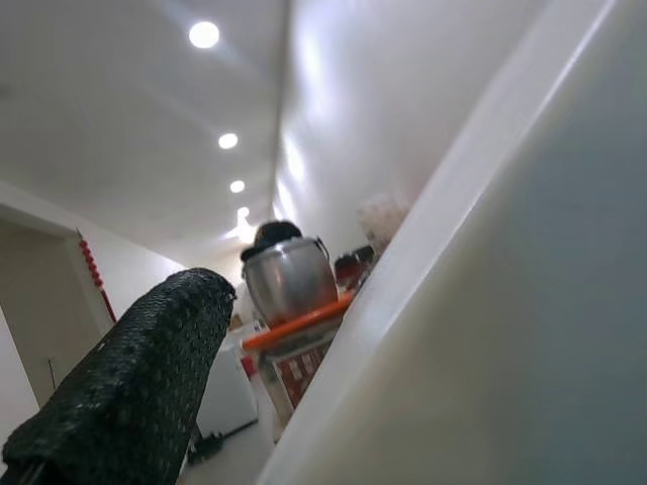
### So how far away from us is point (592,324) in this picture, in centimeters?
About 7.2 centimetres

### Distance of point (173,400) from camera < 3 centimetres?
Nope

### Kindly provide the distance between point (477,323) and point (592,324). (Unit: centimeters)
About 1.9 centimetres

